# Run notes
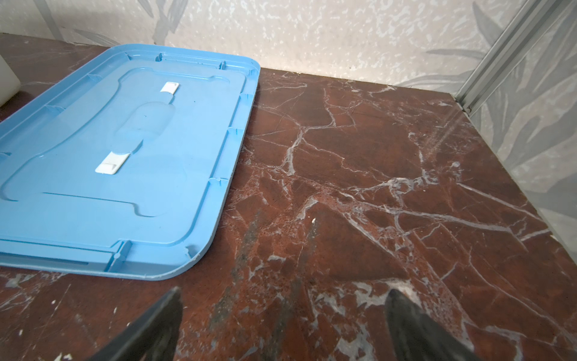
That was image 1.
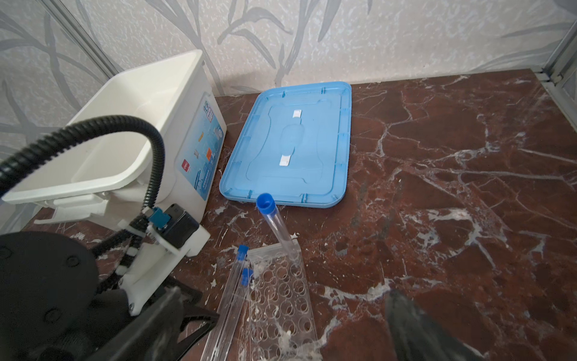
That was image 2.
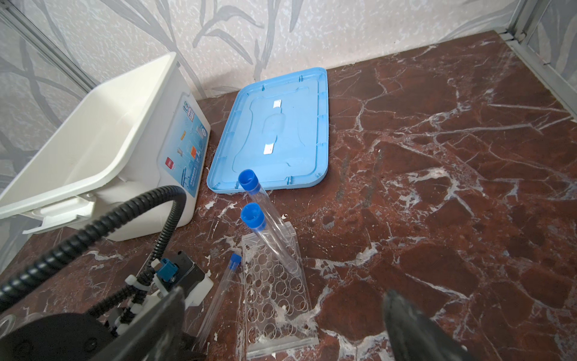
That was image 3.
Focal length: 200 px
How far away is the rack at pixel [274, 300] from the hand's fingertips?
My estimate: 20.1 cm.
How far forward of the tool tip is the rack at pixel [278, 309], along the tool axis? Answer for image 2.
Estimated 11.1 cm.
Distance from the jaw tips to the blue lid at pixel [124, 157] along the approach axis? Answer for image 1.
Around 14.1 cm forward.
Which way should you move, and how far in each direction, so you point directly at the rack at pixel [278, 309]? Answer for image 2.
0.1 cm left and 18.0 cm down in the gripper's frame.
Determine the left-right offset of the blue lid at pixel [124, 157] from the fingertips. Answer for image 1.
Something like 16.1 cm left.
